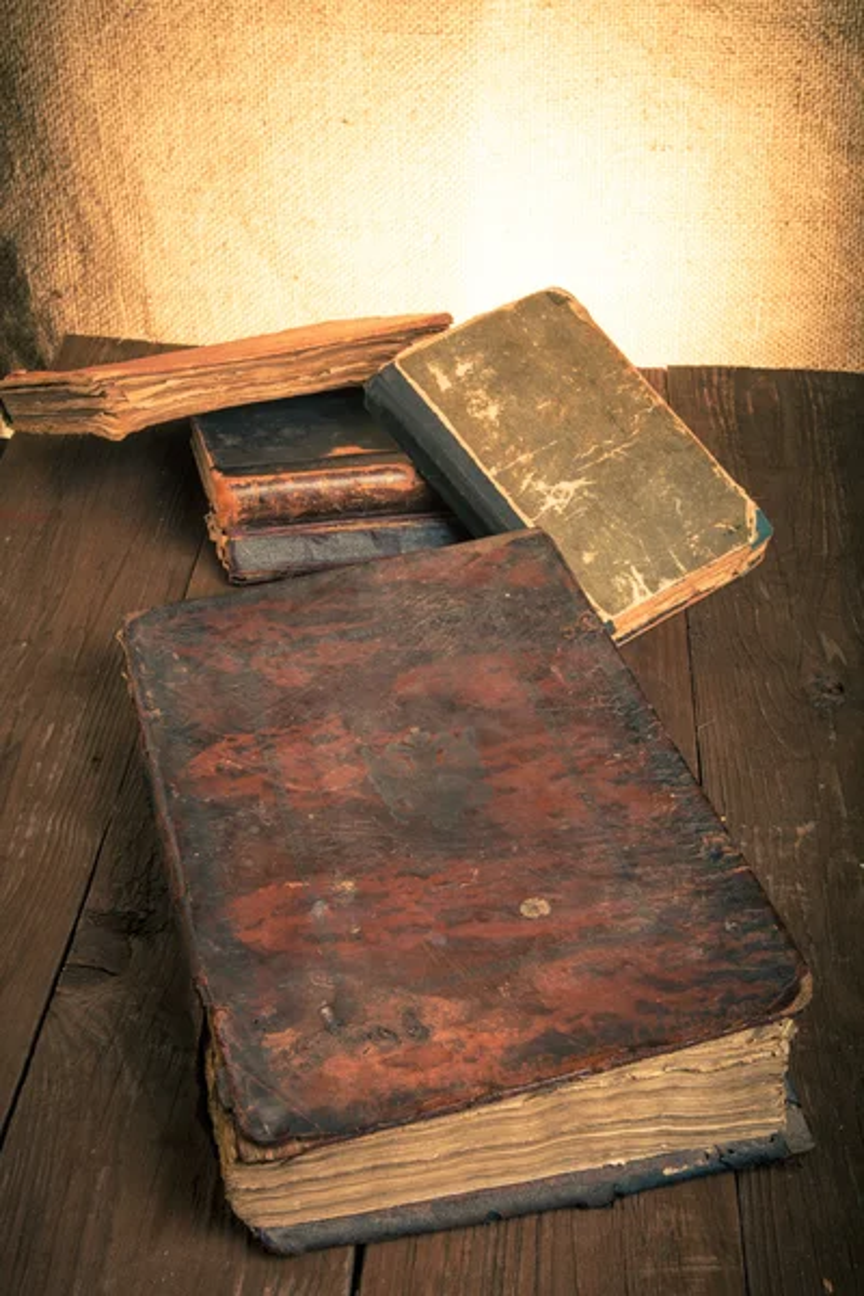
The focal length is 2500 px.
Q: Tell me: the book spine @ (327, 545) or the old book @ (450, 901), which is nearer the camera? Format: JSON
A: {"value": "old book"}
Q: Can you estimate how wide the old book @ (450, 901) actually is (feet)? Format: JSON
A: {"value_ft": 0.8}
Q: How far would I have to move to get from the book spine @ (327, 545) to the old book @ (450, 901) in a straight line (feet)? Format: JSON
A: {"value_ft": 1.2}
